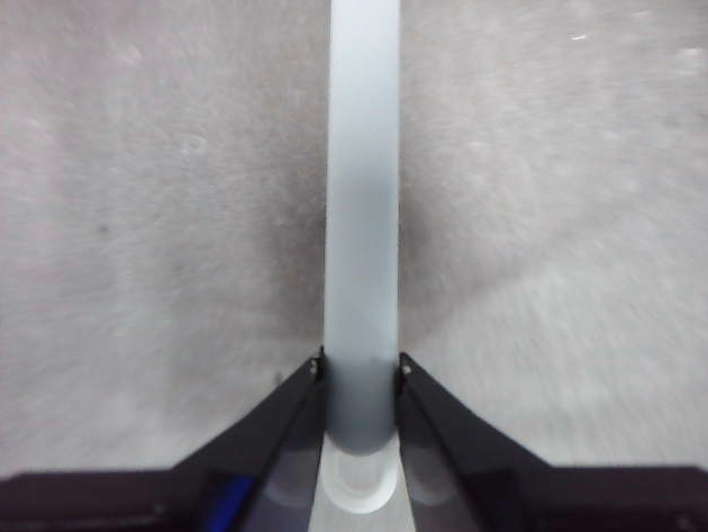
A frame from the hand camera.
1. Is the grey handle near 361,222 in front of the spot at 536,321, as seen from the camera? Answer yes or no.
Yes
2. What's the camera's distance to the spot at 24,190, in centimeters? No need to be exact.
Somewhere near 28cm.
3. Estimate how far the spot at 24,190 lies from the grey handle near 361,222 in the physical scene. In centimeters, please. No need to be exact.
They're about 25cm apart.
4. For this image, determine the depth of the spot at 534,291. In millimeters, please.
It's about 277mm away.
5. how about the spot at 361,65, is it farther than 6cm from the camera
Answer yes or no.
Yes
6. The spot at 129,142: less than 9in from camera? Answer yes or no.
No
